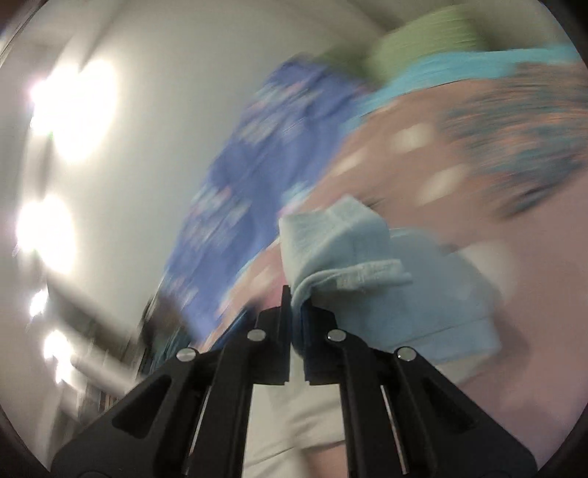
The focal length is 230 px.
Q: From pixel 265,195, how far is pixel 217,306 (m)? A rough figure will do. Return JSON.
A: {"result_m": 0.61}
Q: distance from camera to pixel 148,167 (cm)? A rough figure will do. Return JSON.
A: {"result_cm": 109}
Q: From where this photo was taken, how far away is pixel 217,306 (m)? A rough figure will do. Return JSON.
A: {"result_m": 1.08}
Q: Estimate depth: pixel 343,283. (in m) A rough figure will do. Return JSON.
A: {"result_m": 0.11}
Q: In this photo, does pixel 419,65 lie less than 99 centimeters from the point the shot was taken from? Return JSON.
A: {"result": true}
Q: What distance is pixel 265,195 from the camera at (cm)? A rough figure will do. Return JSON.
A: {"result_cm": 96}
